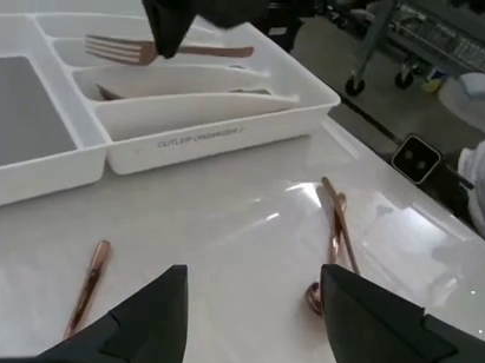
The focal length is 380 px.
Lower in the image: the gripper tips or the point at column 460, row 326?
The point at column 460, row 326.
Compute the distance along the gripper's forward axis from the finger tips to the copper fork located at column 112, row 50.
33.5 cm.
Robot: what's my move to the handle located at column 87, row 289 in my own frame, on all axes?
10.6 cm left; 8.1 cm down; 13.1 cm forward.
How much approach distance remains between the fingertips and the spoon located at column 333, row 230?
23.4 cm.
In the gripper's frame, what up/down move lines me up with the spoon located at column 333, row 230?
7.9 cm down.
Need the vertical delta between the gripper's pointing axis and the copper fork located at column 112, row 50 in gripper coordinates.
8.3 cm up.
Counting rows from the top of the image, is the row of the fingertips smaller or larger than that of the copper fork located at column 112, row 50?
Larger.
